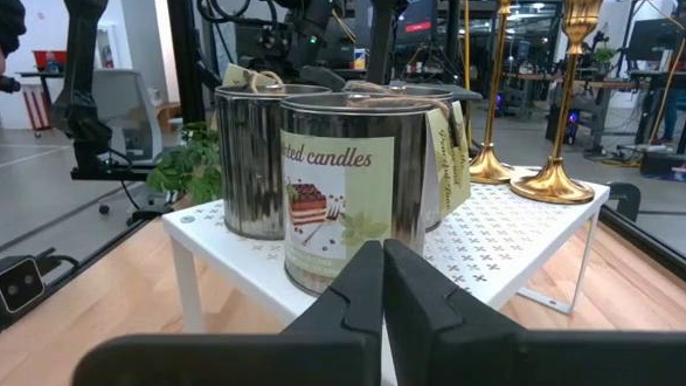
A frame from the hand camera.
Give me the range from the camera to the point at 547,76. 5217 mm.
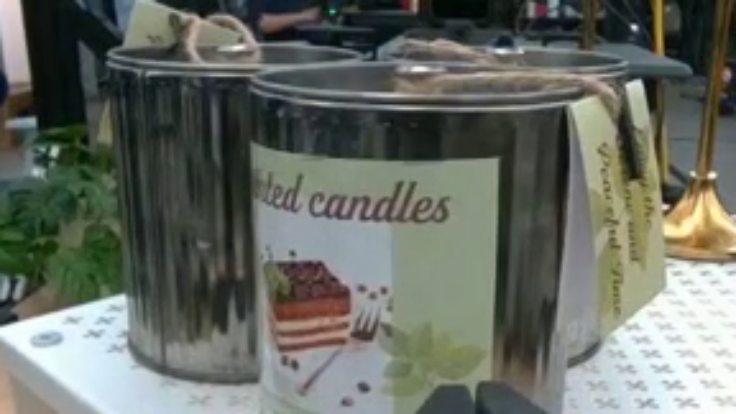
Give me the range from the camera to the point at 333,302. 164 mm.
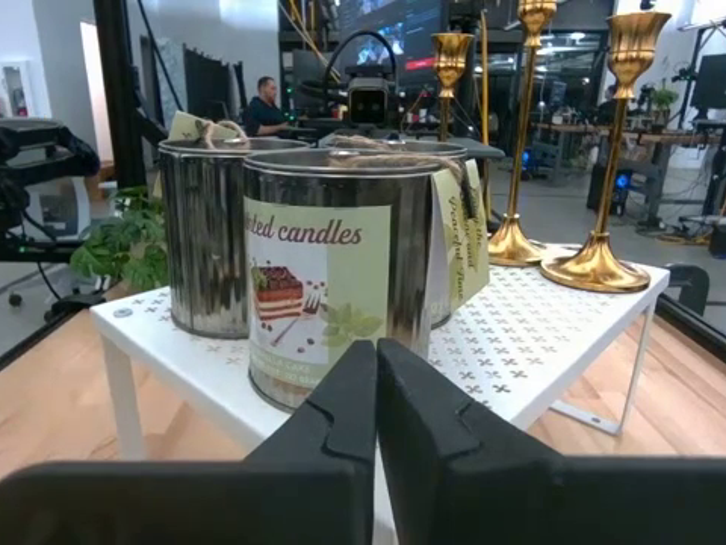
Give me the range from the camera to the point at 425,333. 182 mm.
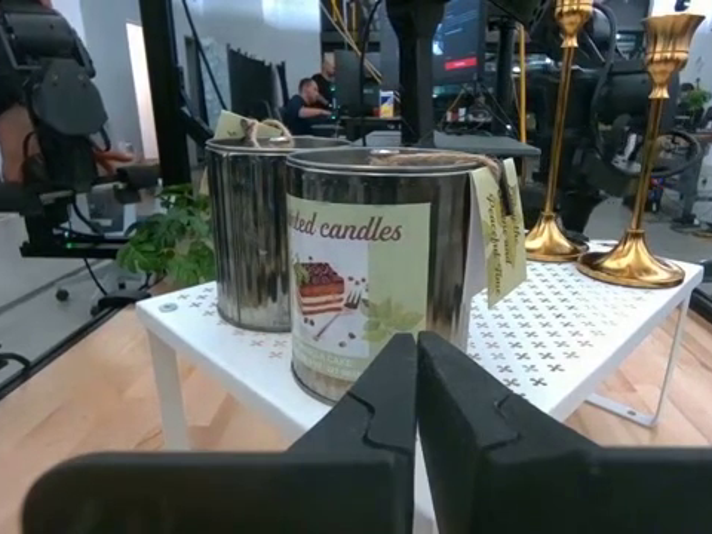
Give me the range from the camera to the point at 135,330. 561 mm.
